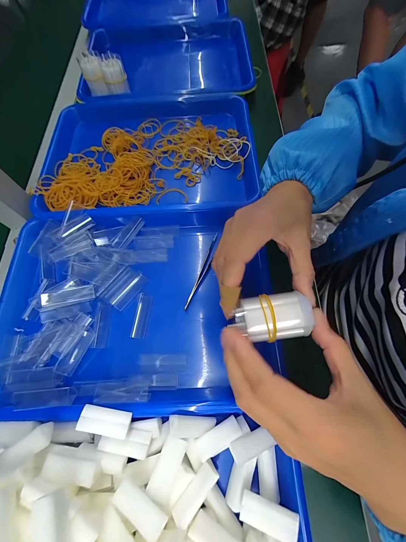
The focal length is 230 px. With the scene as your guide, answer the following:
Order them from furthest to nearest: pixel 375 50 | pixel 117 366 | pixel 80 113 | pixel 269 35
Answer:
1. pixel 375 50
2. pixel 269 35
3. pixel 80 113
4. pixel 117 366

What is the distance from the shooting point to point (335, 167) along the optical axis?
233 millimetres

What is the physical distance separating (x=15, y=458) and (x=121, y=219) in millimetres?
263

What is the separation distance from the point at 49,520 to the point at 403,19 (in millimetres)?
1857

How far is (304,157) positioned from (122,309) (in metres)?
0.268

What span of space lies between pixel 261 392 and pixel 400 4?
5.422 ft

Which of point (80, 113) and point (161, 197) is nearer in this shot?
point (161, 197)

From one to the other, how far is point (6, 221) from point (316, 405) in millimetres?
431

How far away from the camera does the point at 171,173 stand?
0.367m

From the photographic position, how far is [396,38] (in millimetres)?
1105

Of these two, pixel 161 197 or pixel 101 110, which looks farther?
pixel 101 110

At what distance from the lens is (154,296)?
29.7cm

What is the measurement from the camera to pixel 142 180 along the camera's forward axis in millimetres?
350

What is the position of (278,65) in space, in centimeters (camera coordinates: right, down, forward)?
(34.6, -94.2, 104.0)

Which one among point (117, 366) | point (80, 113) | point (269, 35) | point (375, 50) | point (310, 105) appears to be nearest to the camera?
point (117, 366)

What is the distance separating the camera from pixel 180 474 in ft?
0.662

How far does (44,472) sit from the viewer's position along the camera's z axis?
19.1cm

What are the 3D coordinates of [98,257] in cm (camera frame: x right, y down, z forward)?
(-14.0, -1.8, 30.4)

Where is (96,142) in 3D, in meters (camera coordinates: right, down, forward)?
(-0.211, -0.255, 0.450)

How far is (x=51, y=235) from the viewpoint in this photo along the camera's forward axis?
0.958 feet

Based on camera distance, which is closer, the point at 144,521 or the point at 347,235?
the point at 144,521

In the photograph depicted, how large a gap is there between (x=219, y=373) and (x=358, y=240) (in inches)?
8.52

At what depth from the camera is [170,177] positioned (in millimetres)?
364
